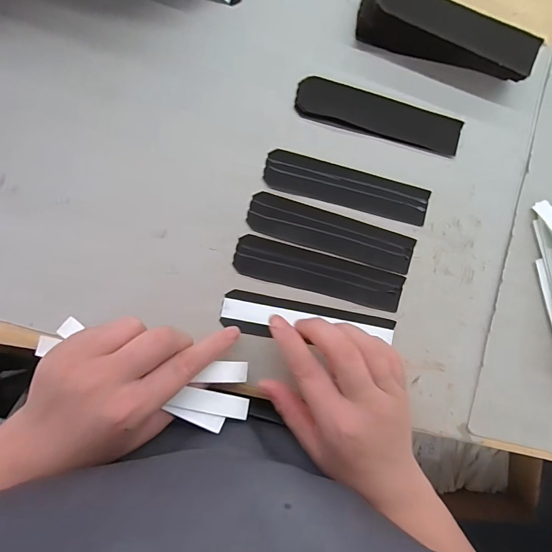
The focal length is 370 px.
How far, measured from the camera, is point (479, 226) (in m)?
0.31

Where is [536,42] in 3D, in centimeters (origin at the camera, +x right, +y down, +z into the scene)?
(21.7, -19.4, 28.8)

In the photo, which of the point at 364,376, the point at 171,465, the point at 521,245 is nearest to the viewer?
the point at 171,465

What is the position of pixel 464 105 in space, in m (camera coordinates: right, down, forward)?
(0.167, -0.150, 0.311)

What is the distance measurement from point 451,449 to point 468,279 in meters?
0.79

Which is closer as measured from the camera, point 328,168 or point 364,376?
point 364,376

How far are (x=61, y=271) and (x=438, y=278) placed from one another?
298 millimetres

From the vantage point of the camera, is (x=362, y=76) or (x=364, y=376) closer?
(x=364, y=376)

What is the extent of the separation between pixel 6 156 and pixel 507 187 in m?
0.40

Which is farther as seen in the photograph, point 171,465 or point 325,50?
point 325,50

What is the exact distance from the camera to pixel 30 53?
282 mm

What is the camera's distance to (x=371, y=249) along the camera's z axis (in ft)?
0.99

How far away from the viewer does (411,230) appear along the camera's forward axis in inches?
12.05

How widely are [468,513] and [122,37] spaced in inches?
47.51

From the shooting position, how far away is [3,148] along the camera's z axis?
0.28 meters

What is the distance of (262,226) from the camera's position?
298 millimetres

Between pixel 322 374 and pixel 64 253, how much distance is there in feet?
0.68

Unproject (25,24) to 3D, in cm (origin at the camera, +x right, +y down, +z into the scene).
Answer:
(-18.0, -18.3, 28.5)

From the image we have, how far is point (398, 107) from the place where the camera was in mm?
303

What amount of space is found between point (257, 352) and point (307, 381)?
0.206 ft

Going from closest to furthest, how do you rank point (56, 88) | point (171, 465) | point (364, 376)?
point (171, 465) < point (364, 376) < point (56, 88)

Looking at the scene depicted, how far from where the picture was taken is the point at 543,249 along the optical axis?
12.22 inches

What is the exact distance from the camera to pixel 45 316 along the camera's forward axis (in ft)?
0.93
